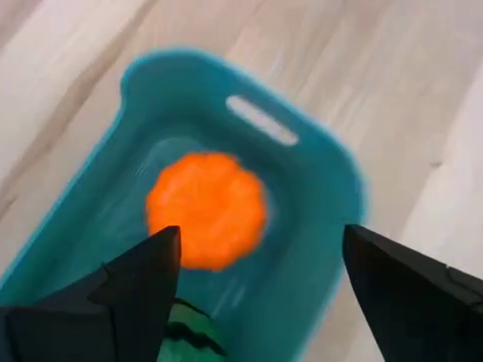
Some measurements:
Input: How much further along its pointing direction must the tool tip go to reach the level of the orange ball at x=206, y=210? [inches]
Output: Looks like 1.7 inches.
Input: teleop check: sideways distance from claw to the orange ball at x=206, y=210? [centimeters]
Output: Just about 2.1 centimeters left.
